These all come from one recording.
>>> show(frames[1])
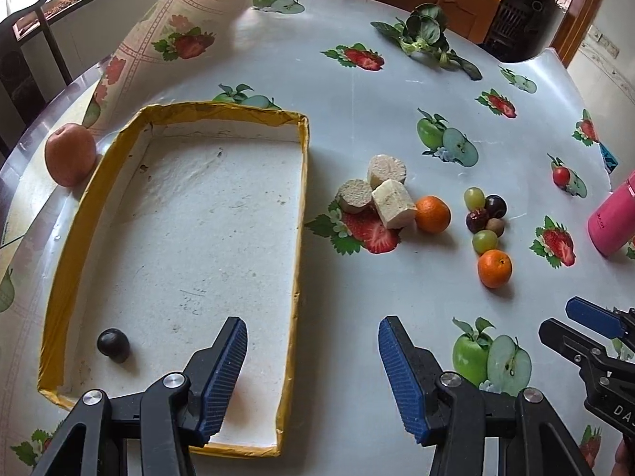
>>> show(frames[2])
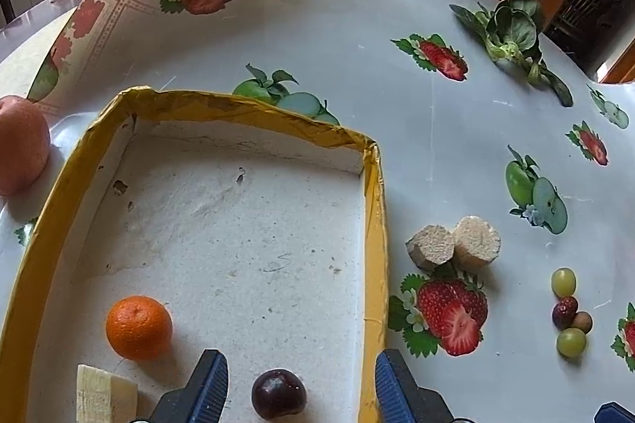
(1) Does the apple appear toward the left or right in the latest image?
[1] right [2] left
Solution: 2
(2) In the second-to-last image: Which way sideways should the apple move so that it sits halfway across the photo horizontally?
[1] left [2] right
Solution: 1
